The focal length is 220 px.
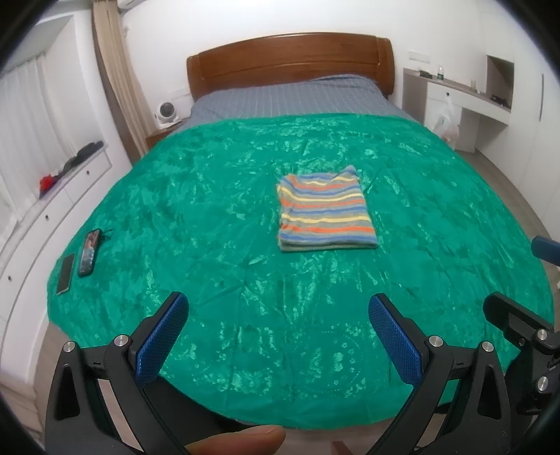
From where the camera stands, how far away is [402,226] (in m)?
0.387

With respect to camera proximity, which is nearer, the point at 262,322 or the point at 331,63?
the point at 262,322

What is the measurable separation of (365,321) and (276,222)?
258mm

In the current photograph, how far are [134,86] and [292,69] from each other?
5.246 feet

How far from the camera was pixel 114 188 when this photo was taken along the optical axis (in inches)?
28.44

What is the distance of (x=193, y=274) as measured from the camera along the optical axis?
373 mm

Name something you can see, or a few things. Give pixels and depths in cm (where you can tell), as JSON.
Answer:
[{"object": "glossy green floral bedspread", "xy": [210, 210], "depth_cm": 49.8}, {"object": "phone", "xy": [89, 252]}]

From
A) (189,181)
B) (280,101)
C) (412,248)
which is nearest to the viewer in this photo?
(412,248)

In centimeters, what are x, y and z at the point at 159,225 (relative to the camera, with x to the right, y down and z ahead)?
(-29.4, -1.5, 48.8)

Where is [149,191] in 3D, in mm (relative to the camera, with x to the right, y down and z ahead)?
(-421, -132, 620)

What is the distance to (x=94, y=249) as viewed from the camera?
44.4 cm

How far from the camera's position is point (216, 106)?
1322 mm

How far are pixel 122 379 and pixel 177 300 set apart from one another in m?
0.054

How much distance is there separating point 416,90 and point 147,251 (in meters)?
2.012

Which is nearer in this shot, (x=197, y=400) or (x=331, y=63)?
(x=197, y=400)

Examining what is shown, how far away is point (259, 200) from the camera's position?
501mm

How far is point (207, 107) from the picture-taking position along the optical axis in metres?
1.361

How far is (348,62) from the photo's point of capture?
1.262 m
